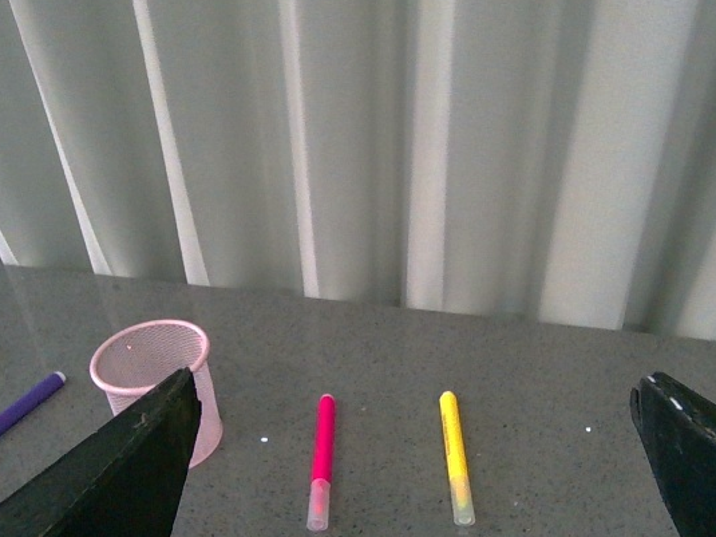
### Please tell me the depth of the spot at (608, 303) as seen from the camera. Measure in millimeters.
610mm

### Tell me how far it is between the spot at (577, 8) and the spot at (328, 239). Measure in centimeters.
35.3cm

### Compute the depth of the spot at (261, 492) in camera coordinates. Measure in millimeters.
430mm

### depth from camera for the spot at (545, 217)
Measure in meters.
0.593m

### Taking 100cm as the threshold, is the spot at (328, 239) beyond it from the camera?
No

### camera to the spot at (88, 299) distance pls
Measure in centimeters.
68.6cm

